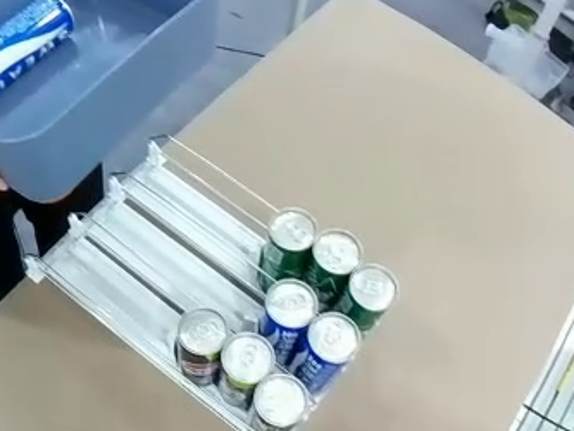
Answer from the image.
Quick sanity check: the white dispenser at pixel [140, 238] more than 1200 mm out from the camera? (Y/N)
N
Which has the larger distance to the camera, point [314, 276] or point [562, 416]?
point [562, 416]
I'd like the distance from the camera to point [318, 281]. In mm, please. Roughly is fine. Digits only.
669
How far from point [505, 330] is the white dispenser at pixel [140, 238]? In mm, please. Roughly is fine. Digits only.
496
